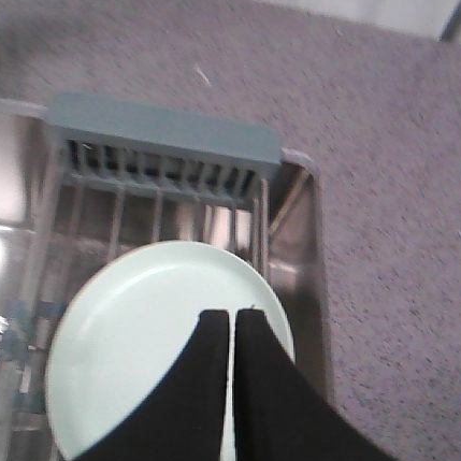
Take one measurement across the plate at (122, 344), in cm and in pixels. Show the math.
True span: about 17.3 cm
Endpoints: (45, 380), (264, 280)
Apparent span = sqrt((264 - 45)^2 + (380 - 280)^2) = 241 px
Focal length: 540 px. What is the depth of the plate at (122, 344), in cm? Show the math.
Distance = focal length * true span / apparent span = 540 * 17.3 / 241 = 38.8 cm
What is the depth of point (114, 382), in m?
0.402
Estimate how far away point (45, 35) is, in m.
0.474
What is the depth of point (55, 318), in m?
0.426
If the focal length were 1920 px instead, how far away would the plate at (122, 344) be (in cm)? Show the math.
Distance = focal length * true span / apparent span = 1920 * 17.3 / 241 = 137.8 cm
